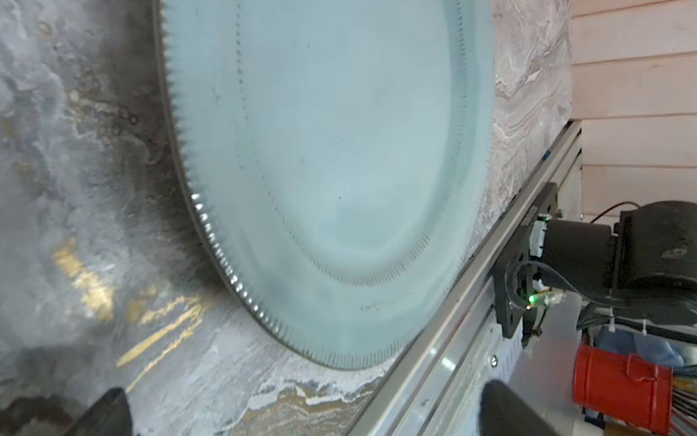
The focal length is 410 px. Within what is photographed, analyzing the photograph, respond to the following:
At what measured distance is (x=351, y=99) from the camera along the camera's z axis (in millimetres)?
166

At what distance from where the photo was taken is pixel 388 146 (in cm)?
19.5

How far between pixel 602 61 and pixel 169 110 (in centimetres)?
69.5

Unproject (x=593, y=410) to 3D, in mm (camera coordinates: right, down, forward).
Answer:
(379, 276, 725)

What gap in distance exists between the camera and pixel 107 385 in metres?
0.104

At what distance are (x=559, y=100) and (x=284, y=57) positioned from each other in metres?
0.495

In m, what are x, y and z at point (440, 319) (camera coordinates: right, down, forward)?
(0.059, 0.061, 0.290)

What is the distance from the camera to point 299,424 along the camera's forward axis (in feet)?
0.566

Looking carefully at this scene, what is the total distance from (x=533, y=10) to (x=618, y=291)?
0.817ft

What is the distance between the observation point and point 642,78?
605 millimetres

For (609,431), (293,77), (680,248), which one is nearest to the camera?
(293,77)

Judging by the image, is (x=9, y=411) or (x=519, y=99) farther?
(x=519, y=99)

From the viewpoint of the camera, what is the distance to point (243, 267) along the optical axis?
0.108 meters

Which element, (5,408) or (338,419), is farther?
(338,419)

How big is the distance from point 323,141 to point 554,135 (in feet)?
1.479

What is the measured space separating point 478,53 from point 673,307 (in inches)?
9.68

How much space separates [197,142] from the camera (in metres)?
0.093

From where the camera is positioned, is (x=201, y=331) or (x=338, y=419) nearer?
(x=201, y=331)

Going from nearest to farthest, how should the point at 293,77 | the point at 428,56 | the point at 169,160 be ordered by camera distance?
the point at 169,160 → the point at 293,77 → the point at 428,56

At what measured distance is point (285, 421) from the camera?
0.542ft

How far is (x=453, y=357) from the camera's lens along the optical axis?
0.304 meters

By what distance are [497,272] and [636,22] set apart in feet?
1.485

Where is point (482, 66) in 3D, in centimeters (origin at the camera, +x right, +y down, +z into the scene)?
(7.8, -8.5, 24.7)
